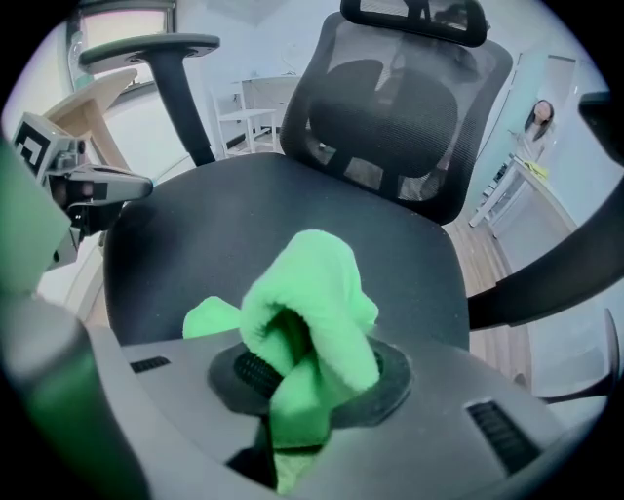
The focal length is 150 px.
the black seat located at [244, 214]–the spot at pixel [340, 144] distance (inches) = 11.8
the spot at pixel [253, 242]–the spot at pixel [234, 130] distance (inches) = 79.2
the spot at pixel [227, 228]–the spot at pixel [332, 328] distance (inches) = 6.2
